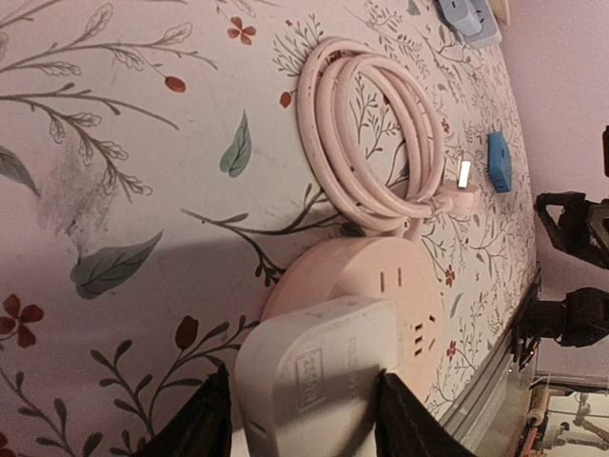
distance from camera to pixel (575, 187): 50.0 centimeters
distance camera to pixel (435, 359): 15.5 centimeters
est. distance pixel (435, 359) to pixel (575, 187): 61.8 centimeters
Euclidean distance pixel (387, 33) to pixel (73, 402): 26.1 centimeters
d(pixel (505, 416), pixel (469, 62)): 53.5 centimeters
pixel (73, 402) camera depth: 7.1 centimeters
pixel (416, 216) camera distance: 16.3 centimeters
